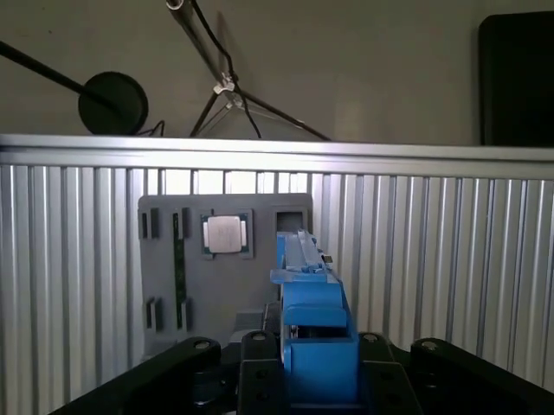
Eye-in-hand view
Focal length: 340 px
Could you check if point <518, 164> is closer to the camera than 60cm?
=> yes
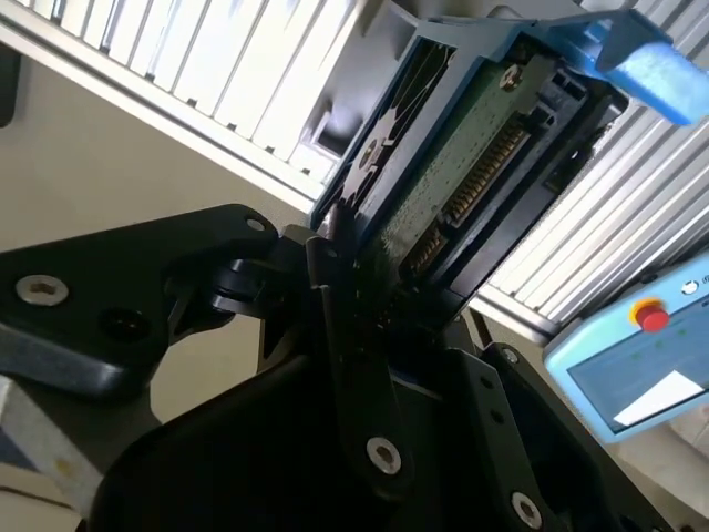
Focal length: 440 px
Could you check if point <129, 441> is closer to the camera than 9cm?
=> yes
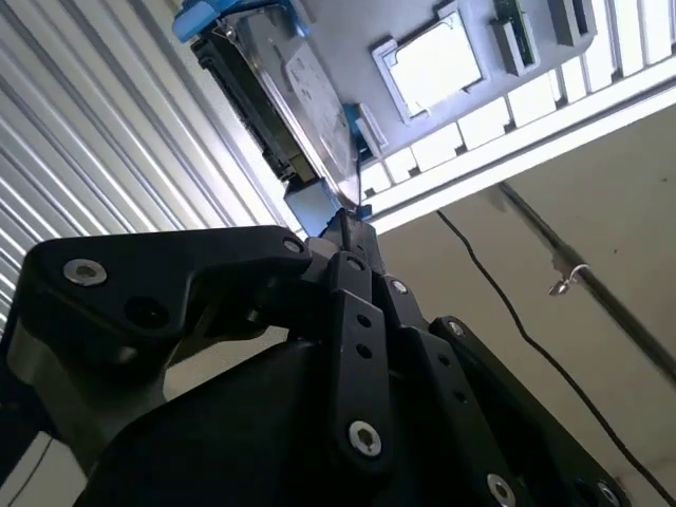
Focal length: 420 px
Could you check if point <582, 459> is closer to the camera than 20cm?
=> yes
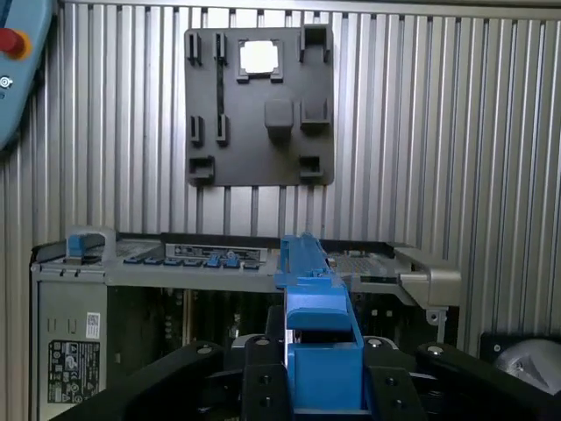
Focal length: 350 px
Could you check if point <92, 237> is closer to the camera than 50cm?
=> yes
